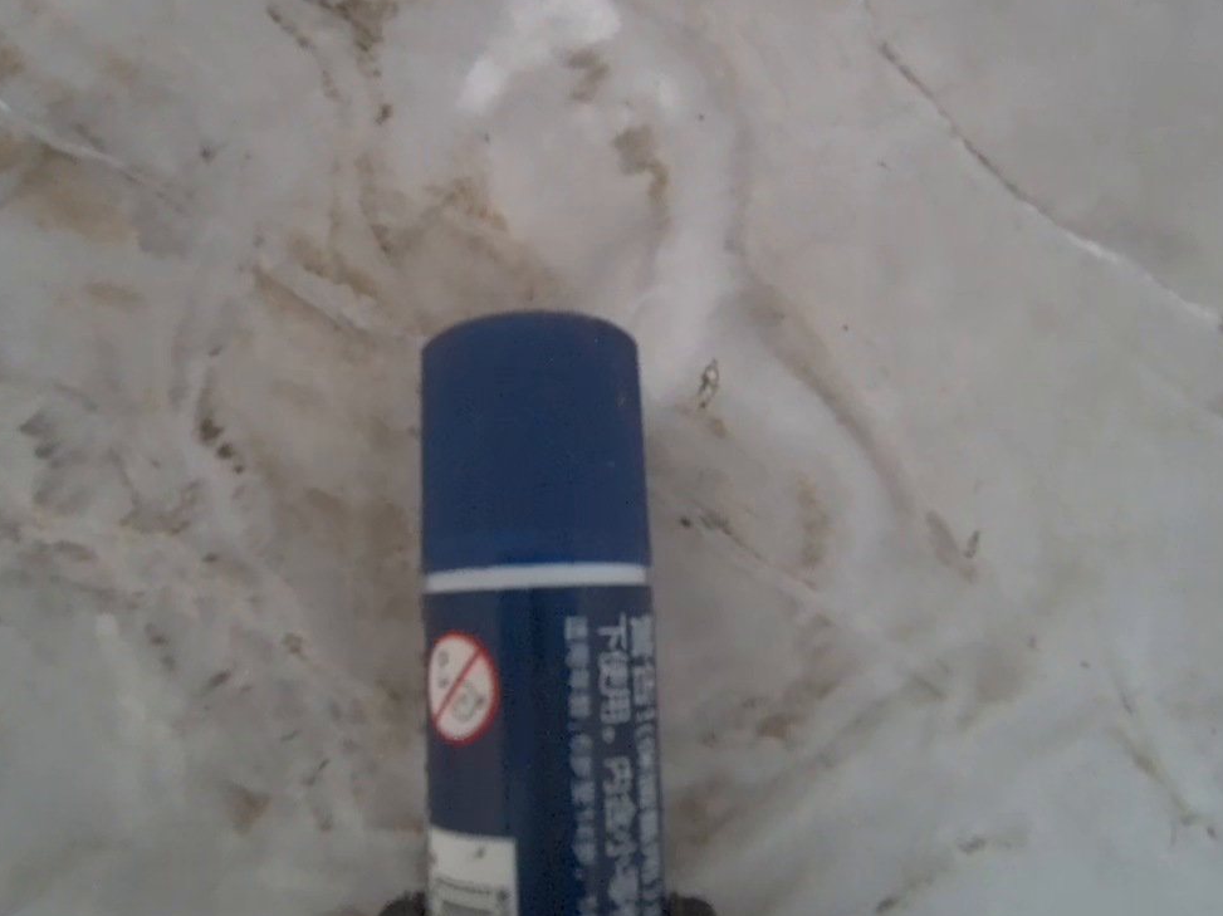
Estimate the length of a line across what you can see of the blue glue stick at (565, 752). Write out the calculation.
Physical size ~ 2.2 cm
Opposite edges: (428, 756), (658, 750)
Size in pixels = sqrt((658 - 428)**2 + (756 - 750)**2) = 230 px
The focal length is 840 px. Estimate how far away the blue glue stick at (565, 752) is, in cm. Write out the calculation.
Depth = focal length * physical size / size in pixels = 840 * 2.2 / 230 = 8.0 cm
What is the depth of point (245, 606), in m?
0.11
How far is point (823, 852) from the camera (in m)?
0.10
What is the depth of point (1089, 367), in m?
0.11
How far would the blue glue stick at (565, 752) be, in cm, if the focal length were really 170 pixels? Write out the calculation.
Depth = focal length * physical size / size in pixels = 170 * 2.2 / 230 = 1.6 cm
